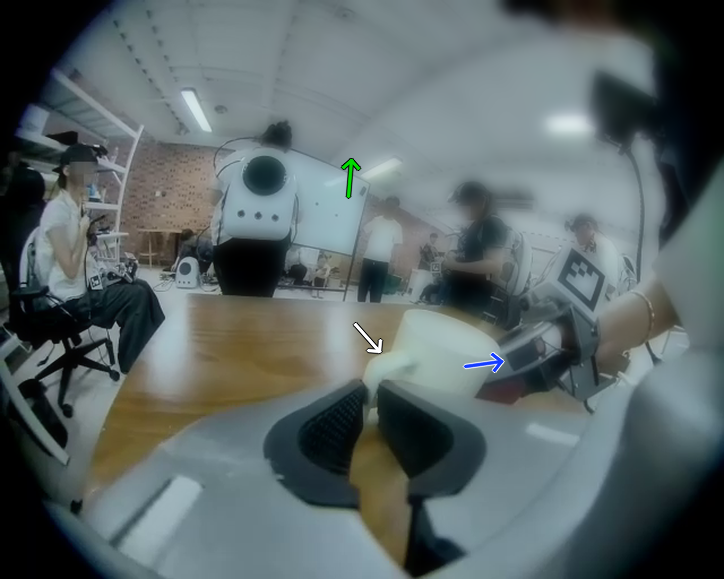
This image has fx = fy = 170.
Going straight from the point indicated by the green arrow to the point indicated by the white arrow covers 14.0 feet.
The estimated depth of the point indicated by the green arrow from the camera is 10.5 feet.
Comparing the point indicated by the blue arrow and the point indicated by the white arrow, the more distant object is the point indicated by the white arrow.
